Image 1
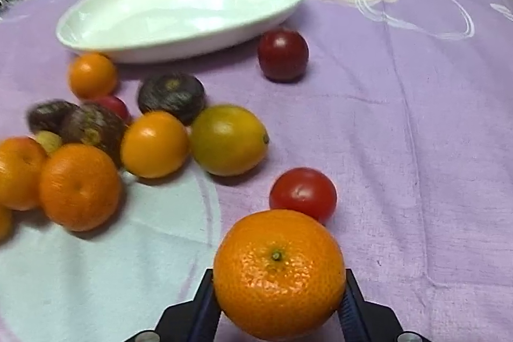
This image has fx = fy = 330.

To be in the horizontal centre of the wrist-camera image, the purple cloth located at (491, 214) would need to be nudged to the left.
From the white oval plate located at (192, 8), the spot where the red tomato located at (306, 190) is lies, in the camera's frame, 4.2 in right, 7.9 in down and 6.6 in back.
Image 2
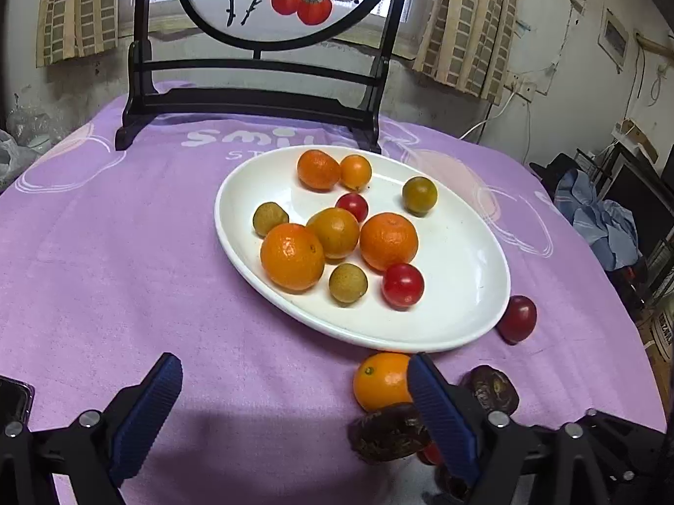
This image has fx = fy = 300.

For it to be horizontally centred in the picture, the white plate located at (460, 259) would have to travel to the left.
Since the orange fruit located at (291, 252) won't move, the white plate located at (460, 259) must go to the left in the image to meet it.
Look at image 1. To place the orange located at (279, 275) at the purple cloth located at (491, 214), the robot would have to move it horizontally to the right in the image.
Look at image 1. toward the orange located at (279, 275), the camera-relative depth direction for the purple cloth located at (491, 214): closer
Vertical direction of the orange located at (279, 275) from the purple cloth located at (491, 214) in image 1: down
